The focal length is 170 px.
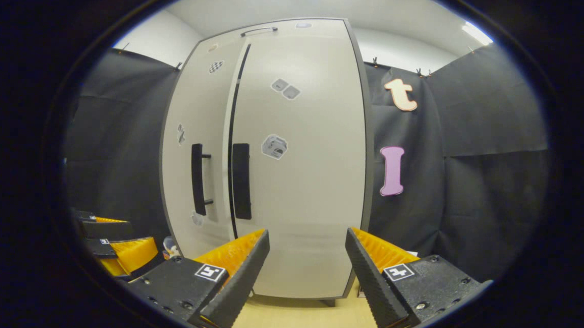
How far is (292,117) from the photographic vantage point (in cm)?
22.3

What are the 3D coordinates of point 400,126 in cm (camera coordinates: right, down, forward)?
(54.3, -21.9, 66.7)

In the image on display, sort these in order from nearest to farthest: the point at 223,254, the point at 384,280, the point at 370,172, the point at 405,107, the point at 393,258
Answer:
the point at 384,280 < the point at 393,258 < the point at 223,254 < the point at 370,172 < the point at 405,107

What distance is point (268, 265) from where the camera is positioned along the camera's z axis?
0.757ft

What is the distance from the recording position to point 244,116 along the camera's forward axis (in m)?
0.230

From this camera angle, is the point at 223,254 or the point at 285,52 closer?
the point at 223,254

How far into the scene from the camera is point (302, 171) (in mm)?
221

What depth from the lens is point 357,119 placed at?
0.212 meters

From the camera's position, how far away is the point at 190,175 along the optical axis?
0.256 m

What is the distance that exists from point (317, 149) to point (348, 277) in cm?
26.6

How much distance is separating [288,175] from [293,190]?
2.5 centimetres

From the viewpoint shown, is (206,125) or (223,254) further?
(206,125)

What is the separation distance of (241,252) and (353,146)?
0.642 ft

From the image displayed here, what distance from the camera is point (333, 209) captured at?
0.709 feet

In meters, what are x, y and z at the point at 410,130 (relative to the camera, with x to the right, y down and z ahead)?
(0.597, -0.198, 0.651)

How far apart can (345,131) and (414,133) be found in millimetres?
707

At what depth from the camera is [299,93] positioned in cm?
22.2
